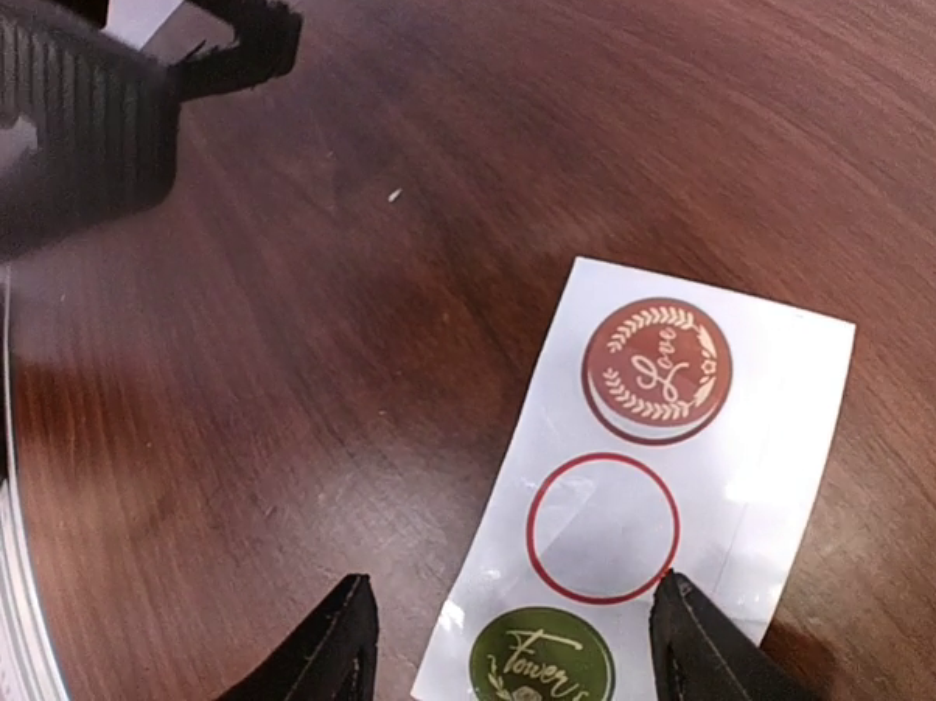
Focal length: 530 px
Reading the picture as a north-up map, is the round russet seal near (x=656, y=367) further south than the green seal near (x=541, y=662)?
no
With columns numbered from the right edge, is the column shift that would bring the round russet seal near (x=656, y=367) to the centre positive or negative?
positive
